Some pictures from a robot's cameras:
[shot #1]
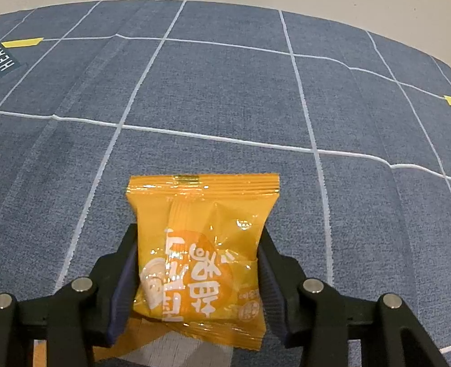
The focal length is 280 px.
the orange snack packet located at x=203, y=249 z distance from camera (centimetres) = 9.9
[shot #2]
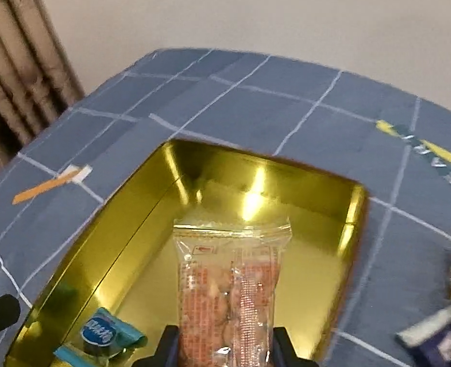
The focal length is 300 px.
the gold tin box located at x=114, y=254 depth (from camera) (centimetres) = 22.8
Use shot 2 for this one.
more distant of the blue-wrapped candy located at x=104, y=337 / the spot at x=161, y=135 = spot at x=161, y=135
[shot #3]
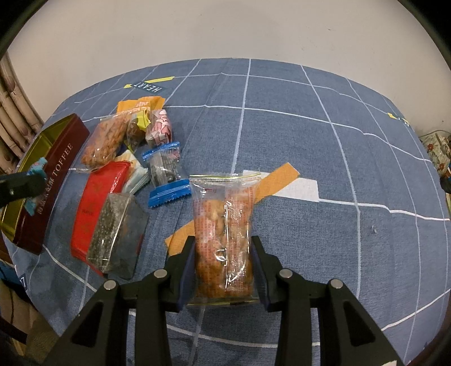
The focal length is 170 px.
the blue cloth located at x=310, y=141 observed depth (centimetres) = 17.5
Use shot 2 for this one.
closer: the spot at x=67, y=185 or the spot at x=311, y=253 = spot at x=311, y=253
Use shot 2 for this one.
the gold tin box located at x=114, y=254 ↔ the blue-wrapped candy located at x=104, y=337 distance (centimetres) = 7.7
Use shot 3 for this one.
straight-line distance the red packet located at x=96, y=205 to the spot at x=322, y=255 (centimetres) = 19.6
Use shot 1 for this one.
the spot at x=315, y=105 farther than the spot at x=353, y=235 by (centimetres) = 6.0
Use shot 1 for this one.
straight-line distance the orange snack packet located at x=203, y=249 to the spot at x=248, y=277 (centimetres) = 2.0
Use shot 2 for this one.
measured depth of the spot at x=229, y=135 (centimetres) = 33.4
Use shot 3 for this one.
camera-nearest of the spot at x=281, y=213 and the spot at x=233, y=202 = spot at x=233, y=202
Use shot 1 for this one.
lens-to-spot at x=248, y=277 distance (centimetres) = 10.0
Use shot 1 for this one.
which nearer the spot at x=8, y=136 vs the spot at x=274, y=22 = spot at x=8, y=136
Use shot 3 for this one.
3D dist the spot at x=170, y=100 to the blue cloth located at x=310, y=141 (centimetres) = 21.4
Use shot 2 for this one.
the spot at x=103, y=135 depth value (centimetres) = 38.8
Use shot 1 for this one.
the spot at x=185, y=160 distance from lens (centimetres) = 15.5
